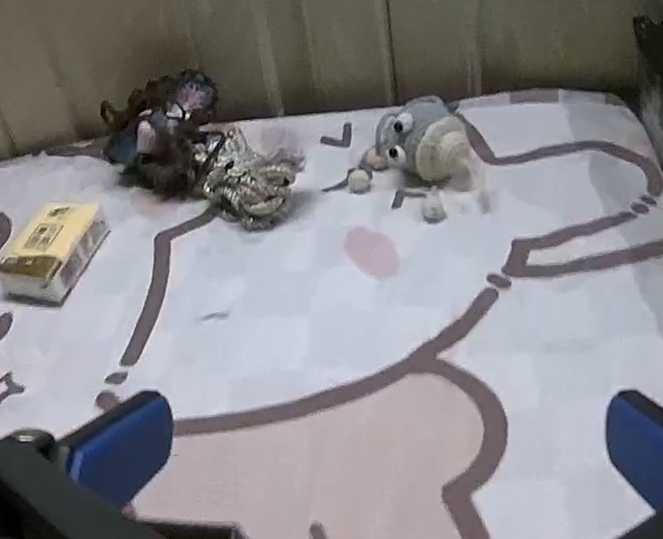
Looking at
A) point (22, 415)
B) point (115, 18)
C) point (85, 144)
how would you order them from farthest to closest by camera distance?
1. point (85, 144)
2. point (115, 18)
3. point (22, 415)

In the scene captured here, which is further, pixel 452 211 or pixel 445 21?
pixel 445 21

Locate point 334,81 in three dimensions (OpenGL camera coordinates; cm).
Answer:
(0.1, 15.0, -51.9)

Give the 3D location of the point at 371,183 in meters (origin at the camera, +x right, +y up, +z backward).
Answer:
(0.028, 0.061, -0.465)

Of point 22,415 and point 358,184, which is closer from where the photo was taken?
point 22,415

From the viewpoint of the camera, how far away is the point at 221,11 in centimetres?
47.5

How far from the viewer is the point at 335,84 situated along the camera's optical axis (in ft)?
1.707

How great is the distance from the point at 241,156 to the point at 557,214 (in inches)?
8.68

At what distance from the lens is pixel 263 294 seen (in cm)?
40.1

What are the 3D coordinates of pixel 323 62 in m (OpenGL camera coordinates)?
(-0.008, 0.162, -0.507)

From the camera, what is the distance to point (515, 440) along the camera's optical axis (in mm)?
308

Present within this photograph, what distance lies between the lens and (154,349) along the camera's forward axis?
1.246ft

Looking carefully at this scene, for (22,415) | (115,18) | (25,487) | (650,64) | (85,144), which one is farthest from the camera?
(85,144)

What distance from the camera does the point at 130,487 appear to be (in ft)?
0.360

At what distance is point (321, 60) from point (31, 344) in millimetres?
302

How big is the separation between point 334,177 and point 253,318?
134 millimetres

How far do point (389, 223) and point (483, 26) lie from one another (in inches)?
7.19

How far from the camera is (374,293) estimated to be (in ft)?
1.274

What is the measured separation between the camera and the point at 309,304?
38.9 cm

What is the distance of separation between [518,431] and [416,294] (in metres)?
0.106

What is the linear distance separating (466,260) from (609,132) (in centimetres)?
17.4

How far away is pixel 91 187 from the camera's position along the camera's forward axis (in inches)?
19.80

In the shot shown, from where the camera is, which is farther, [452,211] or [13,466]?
[452,211]
